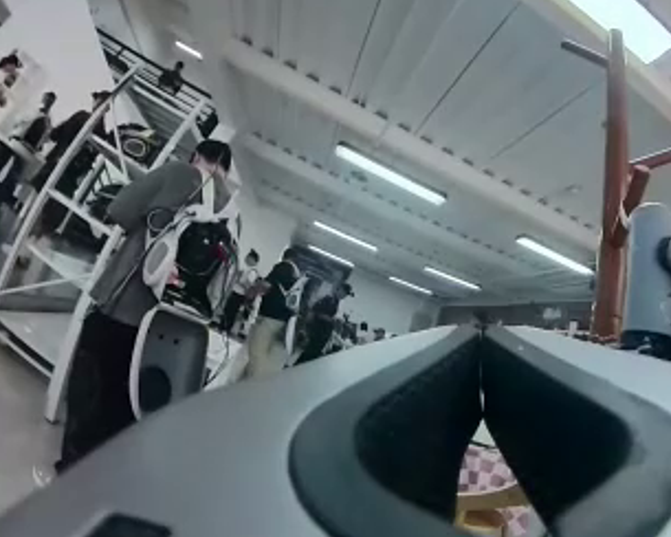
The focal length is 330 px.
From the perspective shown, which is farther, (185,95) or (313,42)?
(185,95)

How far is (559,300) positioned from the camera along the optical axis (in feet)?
13.902

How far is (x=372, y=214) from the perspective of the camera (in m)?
4.668

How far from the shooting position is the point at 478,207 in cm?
353.3

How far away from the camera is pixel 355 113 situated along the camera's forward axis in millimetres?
2915

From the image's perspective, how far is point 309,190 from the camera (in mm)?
5092

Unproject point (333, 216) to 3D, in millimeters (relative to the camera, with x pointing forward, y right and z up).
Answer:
(5193, -48, 762)

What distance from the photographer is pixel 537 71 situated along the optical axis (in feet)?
5.126

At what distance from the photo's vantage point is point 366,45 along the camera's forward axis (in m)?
2.141

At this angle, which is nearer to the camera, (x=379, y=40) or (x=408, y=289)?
(x=379, y=40)

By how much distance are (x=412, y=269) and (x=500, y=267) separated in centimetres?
133.7

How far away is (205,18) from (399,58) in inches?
66.47

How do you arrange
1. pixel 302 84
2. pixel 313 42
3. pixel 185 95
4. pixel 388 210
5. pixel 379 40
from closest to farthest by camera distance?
pixel 379 40, pixel 313 42, pixel 302 84, pixel 388 210, pixel 185 95

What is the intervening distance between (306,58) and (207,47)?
940 millimetres

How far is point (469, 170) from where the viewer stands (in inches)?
117.61

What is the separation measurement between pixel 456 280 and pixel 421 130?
2.647 meters

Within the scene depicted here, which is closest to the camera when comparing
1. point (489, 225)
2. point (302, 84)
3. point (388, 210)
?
point (302, 84)

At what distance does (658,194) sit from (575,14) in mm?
2181

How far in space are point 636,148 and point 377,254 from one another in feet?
12.594

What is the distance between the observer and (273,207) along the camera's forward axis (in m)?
5.874

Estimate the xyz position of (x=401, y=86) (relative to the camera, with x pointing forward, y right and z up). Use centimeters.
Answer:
(238.4, 44.4, 142.7)

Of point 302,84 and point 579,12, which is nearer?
point 579,12

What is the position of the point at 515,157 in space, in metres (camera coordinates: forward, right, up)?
(2.543, 1.560, 0.951)
